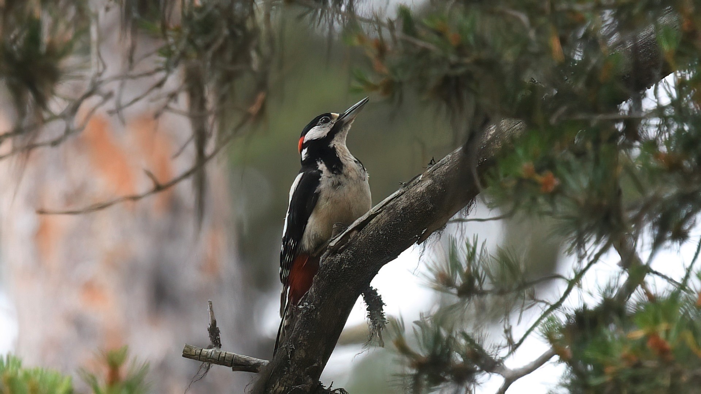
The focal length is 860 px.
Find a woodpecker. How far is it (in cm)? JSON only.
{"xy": [320, 203], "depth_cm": 68.2}
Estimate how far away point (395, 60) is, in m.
0.449
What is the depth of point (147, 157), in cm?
88.5
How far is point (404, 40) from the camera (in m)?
0.442
